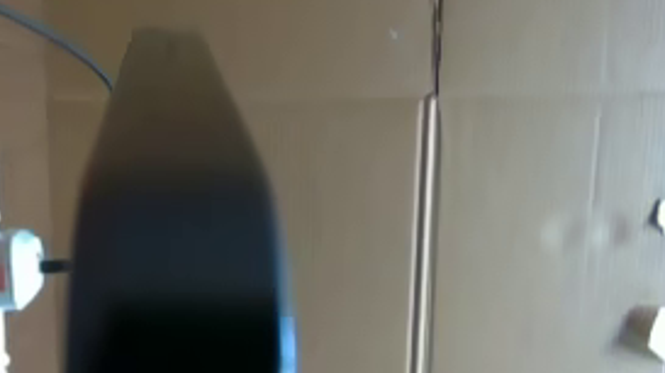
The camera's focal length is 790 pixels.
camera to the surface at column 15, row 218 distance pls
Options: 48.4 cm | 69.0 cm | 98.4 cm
69.0 cm
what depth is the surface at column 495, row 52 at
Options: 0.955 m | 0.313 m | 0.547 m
0.955 m
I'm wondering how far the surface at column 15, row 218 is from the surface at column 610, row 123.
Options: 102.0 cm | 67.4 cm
67.4 cm
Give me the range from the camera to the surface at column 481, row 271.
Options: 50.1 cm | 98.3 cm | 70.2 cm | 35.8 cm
98.3 cm
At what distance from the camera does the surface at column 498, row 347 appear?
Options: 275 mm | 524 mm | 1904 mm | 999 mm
999 mm
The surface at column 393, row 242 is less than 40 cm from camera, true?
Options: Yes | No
No
